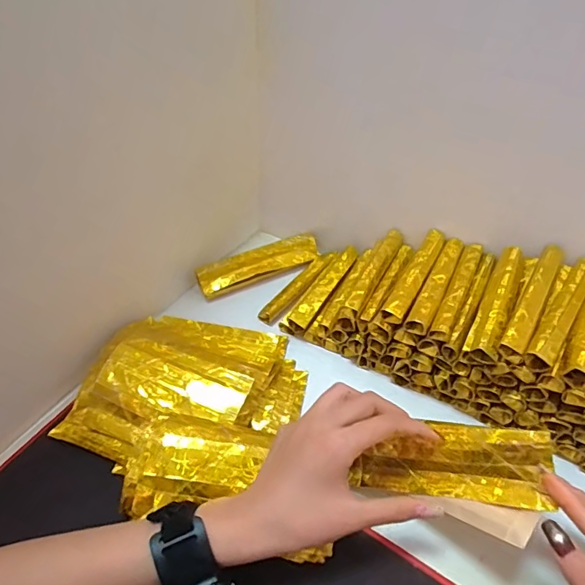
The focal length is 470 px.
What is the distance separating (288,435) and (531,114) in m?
0.595

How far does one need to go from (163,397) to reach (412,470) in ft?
0.720

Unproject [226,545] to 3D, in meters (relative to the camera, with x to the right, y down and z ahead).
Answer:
(-0.043, 0.162, 0.299)

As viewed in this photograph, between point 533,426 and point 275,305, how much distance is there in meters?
0.270

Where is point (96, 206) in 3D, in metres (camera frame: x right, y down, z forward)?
(-0.178, -0.078, 0.423)

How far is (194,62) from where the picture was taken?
0.446 m

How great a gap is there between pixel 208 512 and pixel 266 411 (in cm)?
13.0

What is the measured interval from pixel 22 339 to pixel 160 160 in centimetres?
21.4

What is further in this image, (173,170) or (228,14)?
(173,170)

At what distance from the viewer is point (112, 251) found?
464 millimetres

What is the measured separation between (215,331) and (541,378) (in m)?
0.309

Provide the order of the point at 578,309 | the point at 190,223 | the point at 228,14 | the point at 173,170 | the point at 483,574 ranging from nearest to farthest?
the point at 483,574 → the point at 578,309 → the point at 228,14 → the point at 173,170 → the point at 190,223

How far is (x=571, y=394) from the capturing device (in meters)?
0.367

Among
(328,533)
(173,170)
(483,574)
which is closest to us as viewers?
(328,533)

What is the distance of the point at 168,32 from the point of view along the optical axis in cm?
40.3

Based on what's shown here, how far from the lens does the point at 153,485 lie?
35.9cm

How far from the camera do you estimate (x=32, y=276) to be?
37.6cm

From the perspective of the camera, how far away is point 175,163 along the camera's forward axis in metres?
0.491

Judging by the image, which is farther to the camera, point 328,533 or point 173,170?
point 173,170

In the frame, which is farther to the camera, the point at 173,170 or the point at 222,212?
the point at 222,212

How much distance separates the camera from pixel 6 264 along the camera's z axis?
0.339m

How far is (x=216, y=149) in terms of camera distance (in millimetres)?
530

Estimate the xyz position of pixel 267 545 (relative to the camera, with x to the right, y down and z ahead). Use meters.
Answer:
(-0.016, 0.165, 0.306)
